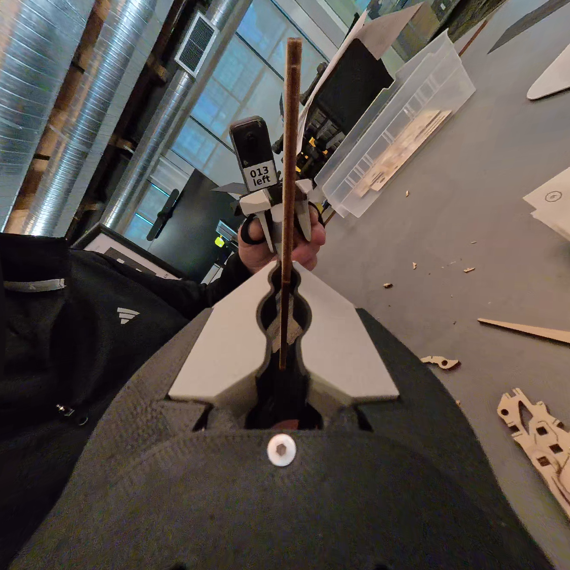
Question: If I'm looking through this camera, how far away is pixel <220, 20>?
Answer: I'd say 3389 mm.

Question: quick check: pixel <107, 171> or pixel <260, 423> closer to cam?
Answer: Looks like pixel <260, 423>.

Question: Give me the depth of pixel <513, 221>.
Answer: It's about 203 mm away.

Question: what is distance of pixel <95, 209> to the camera
Answer: 4081 mm from the camera.

